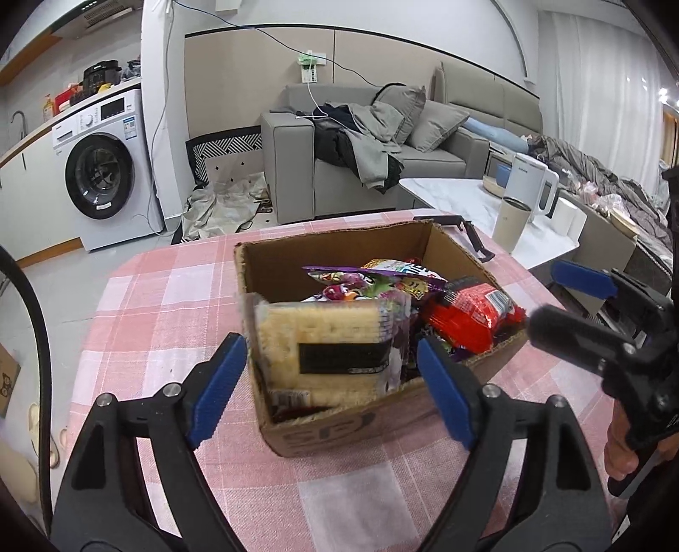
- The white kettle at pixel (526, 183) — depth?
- 863mm
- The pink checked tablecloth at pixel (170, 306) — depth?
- 359mm
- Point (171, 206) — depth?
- 1503mm
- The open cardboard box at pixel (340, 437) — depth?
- 179mm
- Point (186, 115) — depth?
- 1630mm
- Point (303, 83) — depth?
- 1762mm
